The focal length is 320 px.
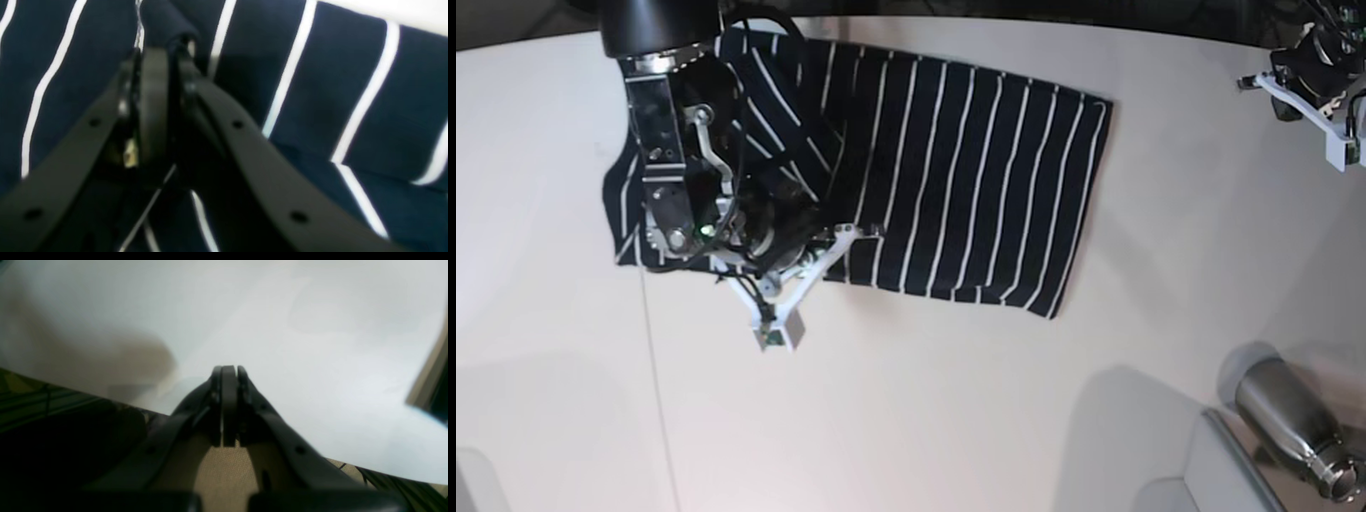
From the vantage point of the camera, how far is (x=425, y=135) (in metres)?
0.123

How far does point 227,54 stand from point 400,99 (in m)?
0.062

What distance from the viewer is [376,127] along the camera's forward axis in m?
0.120

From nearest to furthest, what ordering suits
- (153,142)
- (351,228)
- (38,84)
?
(351,228), (153,142), (38,84)

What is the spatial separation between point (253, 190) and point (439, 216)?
0.091m

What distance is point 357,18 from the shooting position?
0.124m

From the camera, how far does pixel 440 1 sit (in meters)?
0.122

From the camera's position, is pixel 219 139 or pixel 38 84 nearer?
pixel 219 139

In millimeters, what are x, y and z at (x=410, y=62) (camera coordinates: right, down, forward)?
(63, -23, 123)

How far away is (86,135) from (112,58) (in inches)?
2.68

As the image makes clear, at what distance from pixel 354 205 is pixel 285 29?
0.221 ft

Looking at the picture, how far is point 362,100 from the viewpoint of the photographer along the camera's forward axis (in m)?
0.123

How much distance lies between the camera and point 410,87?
0.407ft

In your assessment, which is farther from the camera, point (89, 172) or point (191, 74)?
point (191, 74)

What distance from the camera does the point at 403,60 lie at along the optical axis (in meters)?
0.123

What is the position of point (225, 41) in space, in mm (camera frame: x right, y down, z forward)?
(0, -32, 123)

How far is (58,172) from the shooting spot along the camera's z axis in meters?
0.063

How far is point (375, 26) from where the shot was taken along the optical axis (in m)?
0.123

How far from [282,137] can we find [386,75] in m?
0.042

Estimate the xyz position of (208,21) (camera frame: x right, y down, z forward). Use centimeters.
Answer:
(-0.6, -4.0, 12.3)

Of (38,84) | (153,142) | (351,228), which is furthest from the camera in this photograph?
(38,84)

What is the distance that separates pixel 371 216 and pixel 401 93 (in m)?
0.044

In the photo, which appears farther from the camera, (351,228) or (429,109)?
(429,109)
